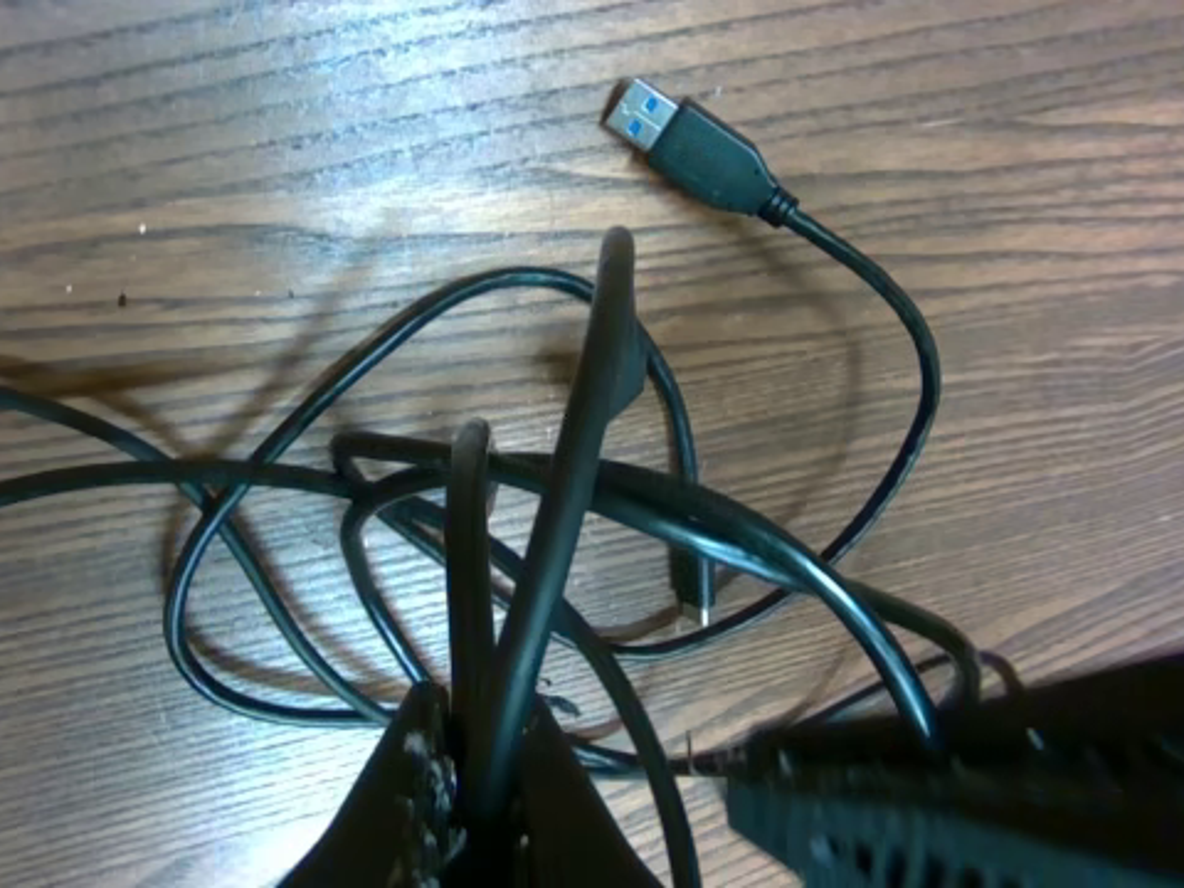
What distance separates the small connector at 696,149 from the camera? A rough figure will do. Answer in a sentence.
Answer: In camera coordinates, the small connector at 696,149 has a depth of 18 centimeters.
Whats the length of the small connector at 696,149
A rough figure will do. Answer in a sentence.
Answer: End to end, the small connector at 696,149 spans about 5 centimeters.
